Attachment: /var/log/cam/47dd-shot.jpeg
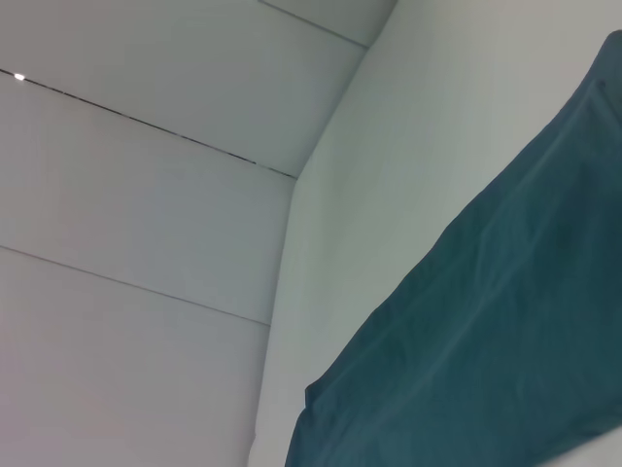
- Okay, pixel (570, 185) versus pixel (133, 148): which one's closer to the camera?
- Pixel (570, 185).
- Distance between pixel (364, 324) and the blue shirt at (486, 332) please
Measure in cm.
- 24.1 cm.
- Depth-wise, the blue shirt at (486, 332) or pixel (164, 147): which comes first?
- The blue shirt at (486, 332).
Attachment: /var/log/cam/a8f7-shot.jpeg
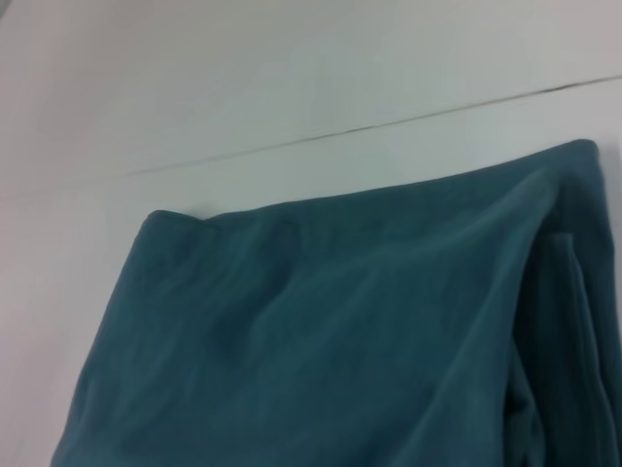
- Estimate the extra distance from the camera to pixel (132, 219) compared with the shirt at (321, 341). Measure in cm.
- 13.6 cm.
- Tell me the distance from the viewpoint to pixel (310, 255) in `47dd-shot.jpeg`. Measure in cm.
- 99.8 cm.
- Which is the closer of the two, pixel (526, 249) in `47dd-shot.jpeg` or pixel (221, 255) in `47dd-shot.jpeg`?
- Pixel (526, 249) in `47dd-shot.jpeg`.
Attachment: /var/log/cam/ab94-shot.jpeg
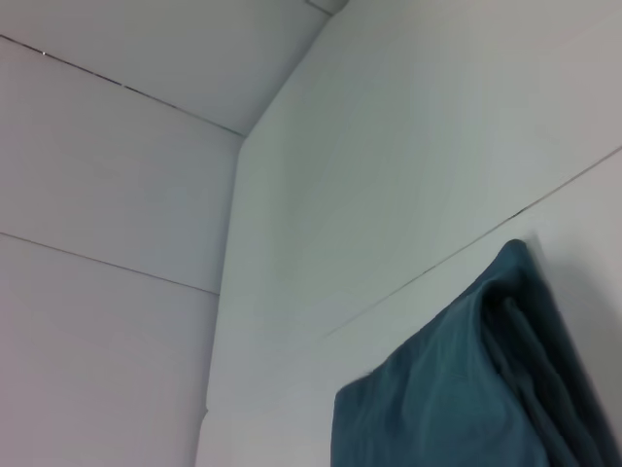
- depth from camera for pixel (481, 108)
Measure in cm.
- 55.1 cm.
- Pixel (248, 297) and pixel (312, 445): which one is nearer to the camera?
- Pixel (312, 445).
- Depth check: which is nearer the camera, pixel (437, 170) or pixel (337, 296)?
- Pixel (437, 170).
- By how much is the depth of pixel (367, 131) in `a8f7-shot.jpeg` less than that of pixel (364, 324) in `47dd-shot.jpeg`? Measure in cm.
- 30.1 cm.
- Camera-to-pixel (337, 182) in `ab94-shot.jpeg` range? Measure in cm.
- 78.9 cm.
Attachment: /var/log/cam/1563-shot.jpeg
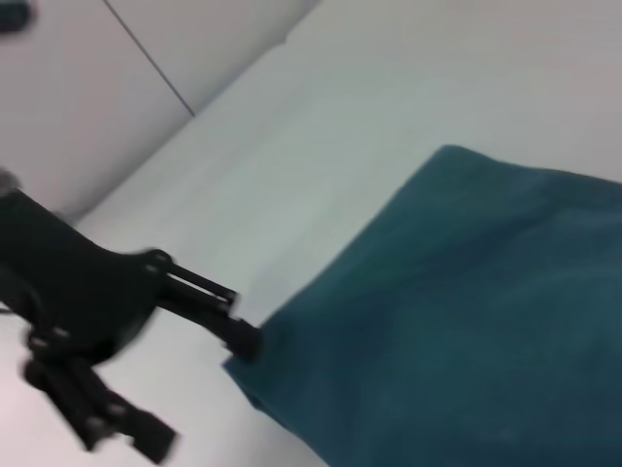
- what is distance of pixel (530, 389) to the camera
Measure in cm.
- 31.1 cm.
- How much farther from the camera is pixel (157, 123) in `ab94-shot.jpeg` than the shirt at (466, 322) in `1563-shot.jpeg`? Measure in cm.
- 86.1 cm.
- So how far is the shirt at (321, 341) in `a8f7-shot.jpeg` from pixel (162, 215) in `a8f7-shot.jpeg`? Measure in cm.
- 15.8 cm.
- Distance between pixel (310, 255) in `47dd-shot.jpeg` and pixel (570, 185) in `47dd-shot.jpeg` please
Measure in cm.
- 65.2 cm.
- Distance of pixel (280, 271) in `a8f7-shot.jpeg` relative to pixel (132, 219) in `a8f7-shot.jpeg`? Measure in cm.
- 14.9 cm.
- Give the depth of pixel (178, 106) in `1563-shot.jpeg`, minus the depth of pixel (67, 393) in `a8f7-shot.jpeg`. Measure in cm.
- 44.7 cm.
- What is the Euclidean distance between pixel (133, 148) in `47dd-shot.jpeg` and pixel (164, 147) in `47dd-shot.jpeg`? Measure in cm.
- 6.5 cm.
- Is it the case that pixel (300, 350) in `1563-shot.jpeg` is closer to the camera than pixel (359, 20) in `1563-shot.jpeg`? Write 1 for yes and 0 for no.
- 1
